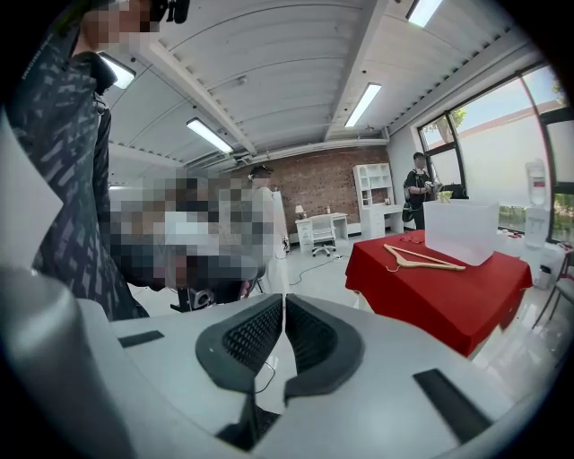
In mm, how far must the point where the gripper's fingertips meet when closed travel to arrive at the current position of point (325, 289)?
1928

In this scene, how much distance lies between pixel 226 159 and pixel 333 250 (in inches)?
141.85

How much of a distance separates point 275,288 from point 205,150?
359.4 centimetres

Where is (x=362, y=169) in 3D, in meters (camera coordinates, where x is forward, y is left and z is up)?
(3.361, -2.194, 1.577)

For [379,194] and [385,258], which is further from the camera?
[379,194]

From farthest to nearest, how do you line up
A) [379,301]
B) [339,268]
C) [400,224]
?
[400,224]
[339,268]
[379,301]

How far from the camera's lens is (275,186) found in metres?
3.94

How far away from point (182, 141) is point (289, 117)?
2.35 meters

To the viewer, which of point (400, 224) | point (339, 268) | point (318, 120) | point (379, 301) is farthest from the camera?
point (400, 224)

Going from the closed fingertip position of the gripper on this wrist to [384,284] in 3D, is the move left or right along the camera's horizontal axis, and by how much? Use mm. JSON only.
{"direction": "right", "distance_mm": 478}

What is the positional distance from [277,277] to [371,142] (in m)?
4.29

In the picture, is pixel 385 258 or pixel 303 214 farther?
pixel 303 214

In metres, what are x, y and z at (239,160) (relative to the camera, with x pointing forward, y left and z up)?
(3.527, 1.288, 1.839)

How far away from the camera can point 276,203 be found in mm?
3167

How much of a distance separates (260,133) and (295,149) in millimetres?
1012

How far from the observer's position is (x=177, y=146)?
233.2 cm

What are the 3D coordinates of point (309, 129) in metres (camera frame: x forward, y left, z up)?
(3.029, -0.645, 2.470)

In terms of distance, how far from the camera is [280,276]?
1394 mm

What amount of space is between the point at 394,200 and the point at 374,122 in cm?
231.8

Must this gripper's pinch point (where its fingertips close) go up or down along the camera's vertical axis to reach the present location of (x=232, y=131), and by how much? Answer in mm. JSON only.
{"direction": "up", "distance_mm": 1884}

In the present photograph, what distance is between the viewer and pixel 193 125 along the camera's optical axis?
1510mm

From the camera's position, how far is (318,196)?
385.9cm

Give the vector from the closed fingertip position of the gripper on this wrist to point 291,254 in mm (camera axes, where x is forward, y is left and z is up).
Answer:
(3277, -167, -661)

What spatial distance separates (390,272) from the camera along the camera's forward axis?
0.49m

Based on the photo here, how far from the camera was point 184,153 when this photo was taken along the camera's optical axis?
273.7cm

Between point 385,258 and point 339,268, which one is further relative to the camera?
point 339,268

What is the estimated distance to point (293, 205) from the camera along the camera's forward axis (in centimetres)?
396.2
